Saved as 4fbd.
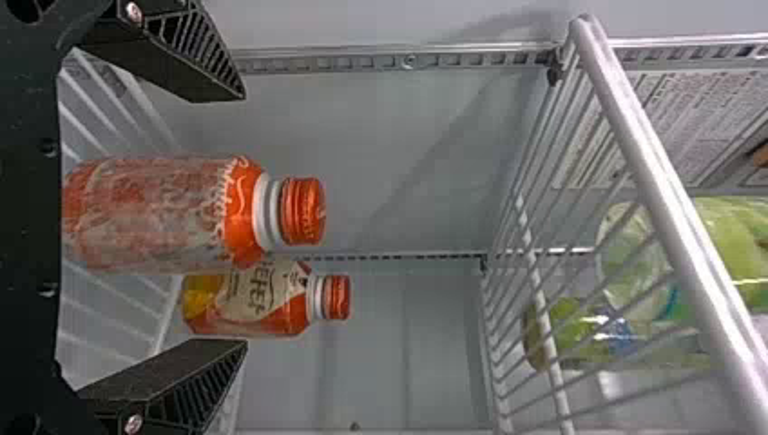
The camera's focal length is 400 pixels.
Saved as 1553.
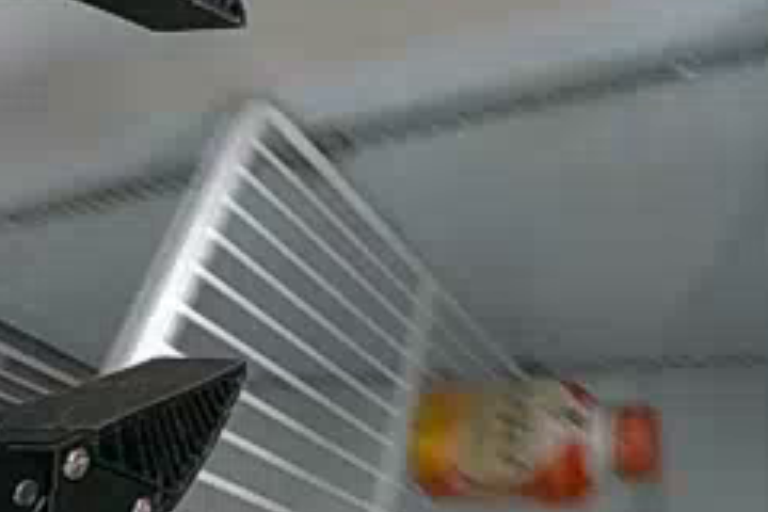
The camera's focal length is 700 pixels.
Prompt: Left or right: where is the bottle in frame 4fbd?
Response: Left.

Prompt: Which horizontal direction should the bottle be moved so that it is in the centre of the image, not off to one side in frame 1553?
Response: Left.

